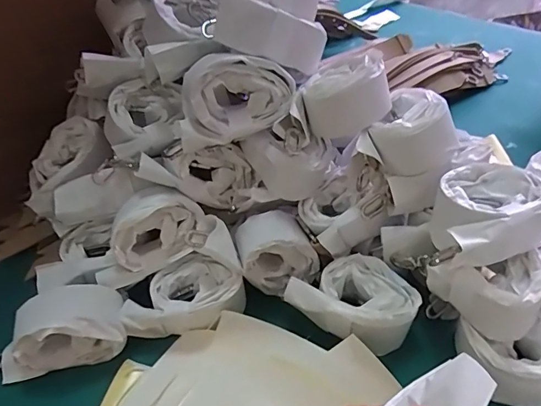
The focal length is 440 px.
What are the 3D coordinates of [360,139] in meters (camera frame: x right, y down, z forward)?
(0.081, -0.056, 0.385)

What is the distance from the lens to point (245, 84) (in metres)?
0.390

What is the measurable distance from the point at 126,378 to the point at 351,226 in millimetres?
252

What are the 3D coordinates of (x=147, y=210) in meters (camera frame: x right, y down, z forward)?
(-0.114, 0.007, 0.408)

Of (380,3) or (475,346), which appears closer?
(475,346)

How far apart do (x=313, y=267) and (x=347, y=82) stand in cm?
18.8

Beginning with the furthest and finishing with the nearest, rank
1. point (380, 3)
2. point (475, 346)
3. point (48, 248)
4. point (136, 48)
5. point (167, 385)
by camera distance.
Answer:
point (380, 3) → point (48, 248) → point (136, 48) → point (167, 385) → point (475, 346)

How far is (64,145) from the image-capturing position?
0.523 meters

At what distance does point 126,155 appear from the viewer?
430 millimetres

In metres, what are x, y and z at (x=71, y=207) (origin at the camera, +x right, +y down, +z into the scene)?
(-0.204, 0.005, 0.455)

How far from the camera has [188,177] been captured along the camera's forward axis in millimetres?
439

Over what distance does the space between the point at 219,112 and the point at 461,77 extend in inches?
21.34

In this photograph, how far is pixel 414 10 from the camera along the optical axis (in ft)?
3.900

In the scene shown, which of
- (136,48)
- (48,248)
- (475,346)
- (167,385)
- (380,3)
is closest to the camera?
(475,346)

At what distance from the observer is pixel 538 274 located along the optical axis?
1.130ft

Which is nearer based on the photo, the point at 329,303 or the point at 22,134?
the point at 329,303

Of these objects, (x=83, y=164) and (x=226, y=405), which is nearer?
(x=226, y=405)

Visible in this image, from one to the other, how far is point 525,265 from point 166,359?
1.099 ft

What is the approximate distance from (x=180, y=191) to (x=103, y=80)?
139mm

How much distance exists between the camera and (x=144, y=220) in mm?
411

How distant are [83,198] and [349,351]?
11.90 inches

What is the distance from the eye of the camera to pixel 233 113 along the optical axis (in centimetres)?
40.9

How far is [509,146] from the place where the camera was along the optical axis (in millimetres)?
663
